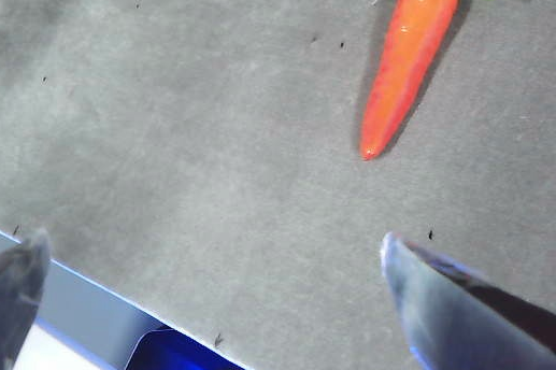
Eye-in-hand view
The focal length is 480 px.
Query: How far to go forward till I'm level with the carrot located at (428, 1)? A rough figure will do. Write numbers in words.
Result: Two hundred forty-one millimetres
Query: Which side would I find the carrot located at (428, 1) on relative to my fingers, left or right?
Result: Right
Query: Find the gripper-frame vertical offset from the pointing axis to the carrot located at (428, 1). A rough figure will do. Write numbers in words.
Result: Forty-eight millimetres up
